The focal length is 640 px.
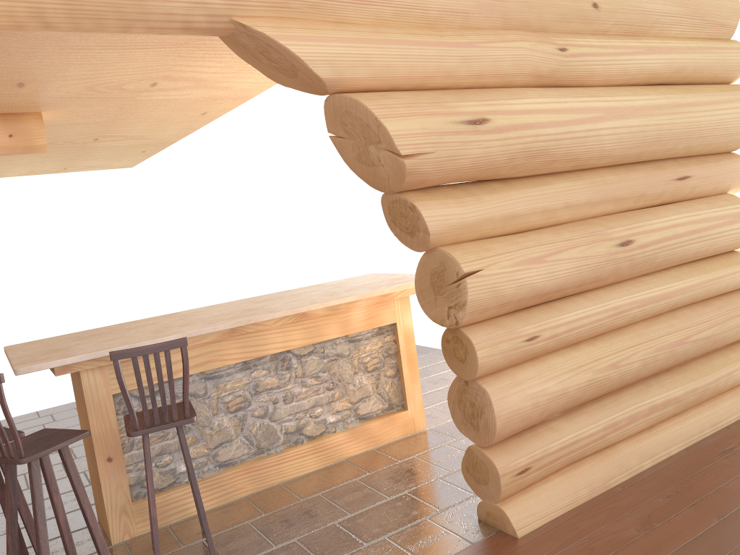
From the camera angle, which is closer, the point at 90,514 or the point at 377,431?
the point at 90,514

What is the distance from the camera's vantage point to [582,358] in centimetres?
392

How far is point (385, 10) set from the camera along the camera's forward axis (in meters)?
3.16

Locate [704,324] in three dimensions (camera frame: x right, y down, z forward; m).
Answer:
(2.38, 0.34, 4.56)

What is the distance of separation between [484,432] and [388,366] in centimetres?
175

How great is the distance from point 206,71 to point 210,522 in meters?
3.15

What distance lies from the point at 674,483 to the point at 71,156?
24.6 ft

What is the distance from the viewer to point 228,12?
2767 mm

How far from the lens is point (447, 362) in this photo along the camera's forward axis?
3671 millimetres

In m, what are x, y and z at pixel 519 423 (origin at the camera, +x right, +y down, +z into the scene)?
(0.84, 0.83, 3.61)

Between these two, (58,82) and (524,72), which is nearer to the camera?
(524,72)

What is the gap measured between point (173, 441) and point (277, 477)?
814mm

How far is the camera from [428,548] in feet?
11.5

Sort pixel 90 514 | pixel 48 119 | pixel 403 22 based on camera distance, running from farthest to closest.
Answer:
pixel 48 119, pixel 90 514, pixel 403 22

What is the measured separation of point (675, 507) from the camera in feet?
11.8

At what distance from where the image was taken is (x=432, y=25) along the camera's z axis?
3371mm

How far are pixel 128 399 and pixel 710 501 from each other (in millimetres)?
3287

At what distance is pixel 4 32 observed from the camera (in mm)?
3314

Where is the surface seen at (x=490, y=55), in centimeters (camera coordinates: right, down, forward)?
(66, -121, 350)

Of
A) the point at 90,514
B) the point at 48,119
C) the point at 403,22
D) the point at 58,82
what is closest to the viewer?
the point at 403,22

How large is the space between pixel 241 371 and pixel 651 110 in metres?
3.28

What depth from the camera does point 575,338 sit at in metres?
3.90

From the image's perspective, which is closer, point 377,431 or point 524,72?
point 524,72
